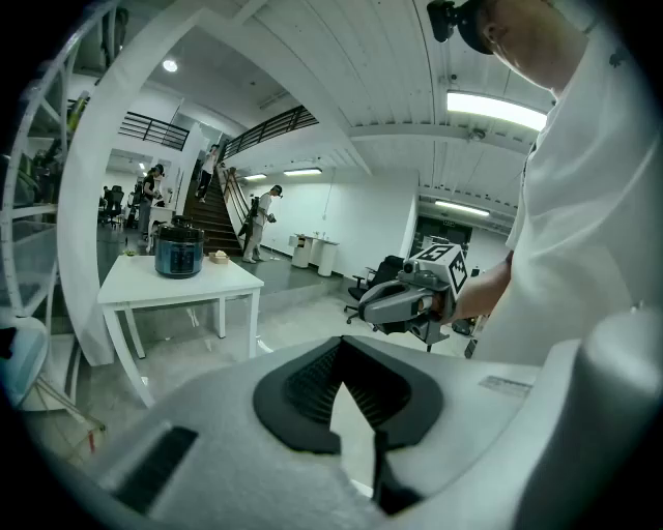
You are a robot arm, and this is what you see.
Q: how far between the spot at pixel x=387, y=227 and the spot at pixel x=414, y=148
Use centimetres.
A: 153.2 cm
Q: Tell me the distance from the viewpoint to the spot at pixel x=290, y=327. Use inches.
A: 70.3 in
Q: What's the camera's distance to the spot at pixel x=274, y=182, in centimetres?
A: 472.8 cm
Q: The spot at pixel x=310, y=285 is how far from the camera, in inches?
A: 102.8 in
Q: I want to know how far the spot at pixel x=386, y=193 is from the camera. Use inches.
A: 119.3 in
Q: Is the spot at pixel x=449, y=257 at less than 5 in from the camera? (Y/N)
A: N
